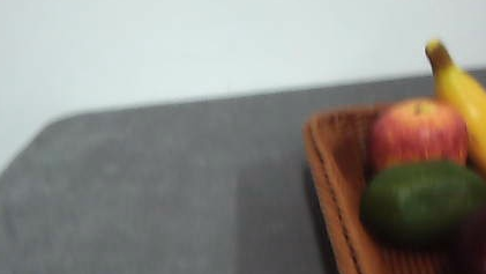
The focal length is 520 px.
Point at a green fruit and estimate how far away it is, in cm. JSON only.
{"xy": [415, 205], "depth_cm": 31.9}
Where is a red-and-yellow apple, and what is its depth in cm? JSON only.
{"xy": [417, 130], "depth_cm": 36.8}
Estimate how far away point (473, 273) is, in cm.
26.7
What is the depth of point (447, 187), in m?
0.320
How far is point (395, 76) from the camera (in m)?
0.707
